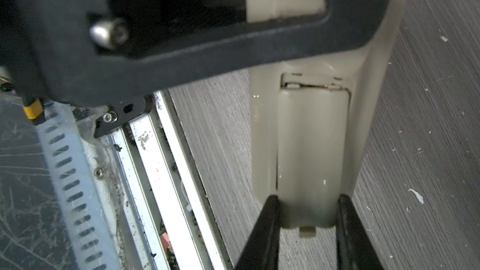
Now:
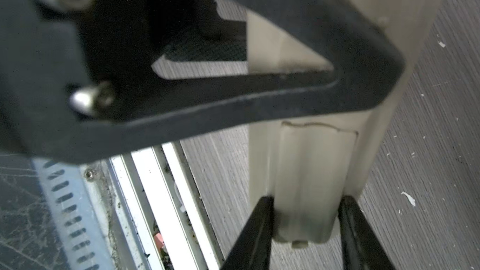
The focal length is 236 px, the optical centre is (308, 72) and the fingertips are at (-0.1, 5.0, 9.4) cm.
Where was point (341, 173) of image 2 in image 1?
[338, 141]
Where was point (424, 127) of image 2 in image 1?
[429, 122]
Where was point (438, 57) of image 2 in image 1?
[440, 51]
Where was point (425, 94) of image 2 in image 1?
[429, 89]
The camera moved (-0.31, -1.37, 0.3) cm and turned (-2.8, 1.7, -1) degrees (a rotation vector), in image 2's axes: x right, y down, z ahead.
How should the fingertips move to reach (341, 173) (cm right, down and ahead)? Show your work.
Match in image 1: (338, 141)
Lens distortion: small
With the camera's turn undone = (338, 141) rotated by (2.8, -1.7, 1) degrees = (329, 129)
Shift in y = 129 - 173 = -44 px
Pixels from centre = 129 - 72 = 57 px
Depth = (focal length * move down - pixels from centre * move ahead) / shift = (236 * (-1.37) - 57 * 0.3) / (-44) = (-323.32 - 17.1) / (-44) = -340.42 / (-44) = 7.7 cm
Right of the camera: about 1.1 cm
Down from the camera: about 3.1 cm
Offset = (right, down, depth) - fingertips = (1.1, 3.1, 7.7) - (-0.1, 5.0, 9.4) = (1.2, -1.9, -1.7) cm
If I closed now, would that point be between the fingertips? no
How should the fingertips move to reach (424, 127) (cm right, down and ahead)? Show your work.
Match in image 1: (429, 122)
Lens distortion: small
With the camera's turn undone = (429, 122) rotated by (2.8, -1.7, 1) degrees = (418, 111)
Shift in y = 111 - 127 = -16 px
Pixels from centre = 111 - 72 = 39 px
Depth = (focal length * move down - pixels from centre * move ahead) / shift = (236 * (-1.37) - 39 * 0.3) / (-16) = (-323.32 - 11.7) / (-16) = -335.02 / (-16) = 20.9 cm
Right of the camera: about 10.3 cm
Down from the camera: about 4.6 cm
Offset = (right, down, depth) - fingertips = (10.3, 4.6, 20.9) - (-0.1, 5.0, 9.4) = (10.4, -0.4, 11.5) cm
If I closed now, would that point be between the fingertips? no
